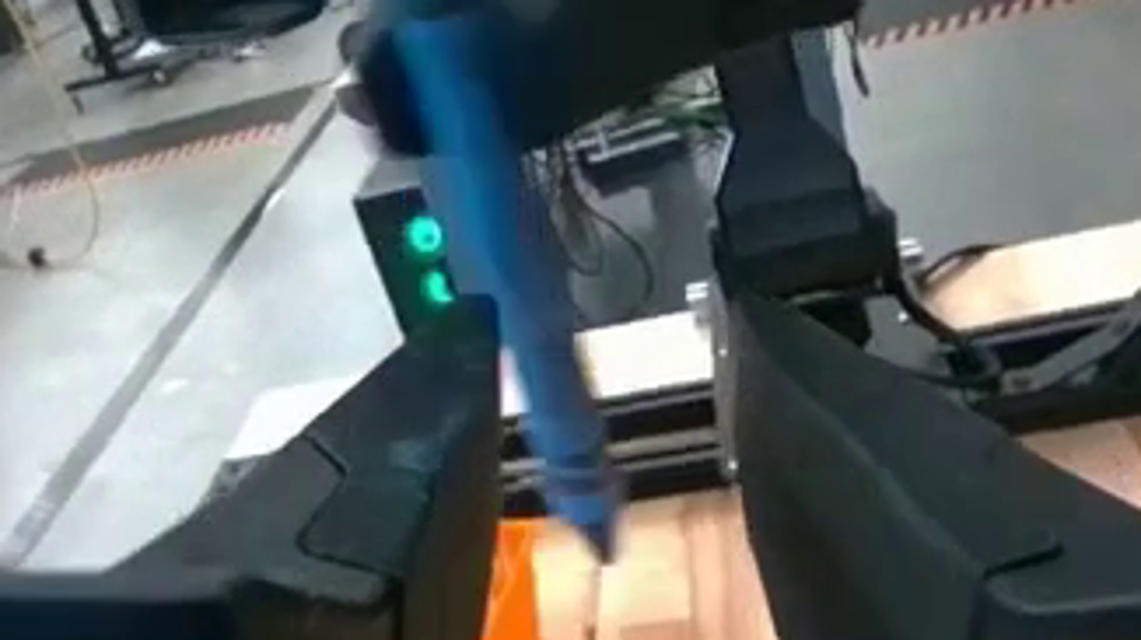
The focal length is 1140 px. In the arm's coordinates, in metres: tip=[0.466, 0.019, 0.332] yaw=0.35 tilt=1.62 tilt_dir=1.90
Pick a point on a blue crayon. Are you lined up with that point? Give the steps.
Blue crayon: pixel (467, 166)
Going straight down, the gripper lands at: (630, 353)
Offset right in the picture ≈ -0.009 m
Offset up in the picture ≈ -0.001 m
Picture right, in the arm's axes = (cos(yaw), sin(yaw)) = (cos(0.35), sin(0.35)) = (0.939, 0.343)
Picture up, in the arm's axes = (-sin(yaw), cos(yaw)) = (-0.343, 0.939)
Move = offset right × picture right + offset up × picture up = -0.009 × (0.939, 0.343) + (-0.001) × (-0.343, 0.939) = (-0.008, -0.004) m
Target = tip + move = (0.466, 0.019) + (-0.008, -0.004) = (0.458, 0.015) m
Length of the move = √((-0.008)² + (-0.004)²) = 0.009 m
Lined up (within 0.02 m)? 0.009 < 0.02, so yes
